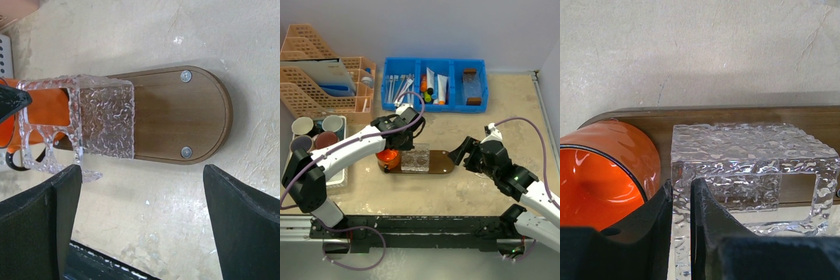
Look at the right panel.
Which is the far one, the surface at (589, 29) or the surface at (735, 147)? surface at (589, 29)
Please report the distance between the lens and the surface at (780, 265). (in cm) 3.1
Give me the range from the camera to the surface at (788, 156). (in cm) 14.8
Estimate the true distance between the surface at (788, 156) and the surface at (589, 29). (in cm) 20.3
I want to know how far the surface at (585, 210) is from the camera. (in cm) 20.9
ok so the surface at (708, 193) and the surface at (763, 15), which one is further away from the camera in this shot surface at (763, 15)
